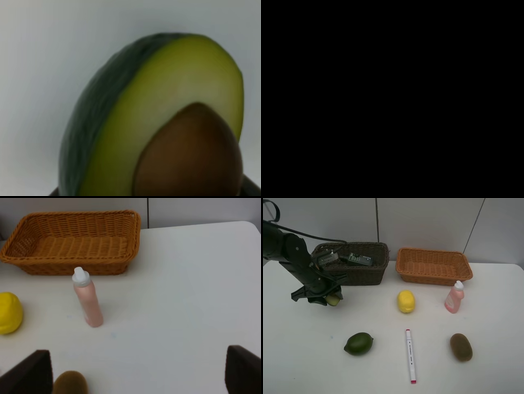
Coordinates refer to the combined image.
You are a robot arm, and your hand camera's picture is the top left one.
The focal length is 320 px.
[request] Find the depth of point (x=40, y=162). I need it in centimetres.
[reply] About 16.1 centimetres.
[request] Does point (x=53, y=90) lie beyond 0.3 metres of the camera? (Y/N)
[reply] N.
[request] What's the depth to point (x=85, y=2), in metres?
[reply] About 0.145 metres.
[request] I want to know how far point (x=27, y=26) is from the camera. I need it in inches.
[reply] About 5.7 inches.
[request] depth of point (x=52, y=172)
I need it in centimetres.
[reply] About 16.3 centimetres.
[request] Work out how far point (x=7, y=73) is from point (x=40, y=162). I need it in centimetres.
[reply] About 4.6 centimetres.
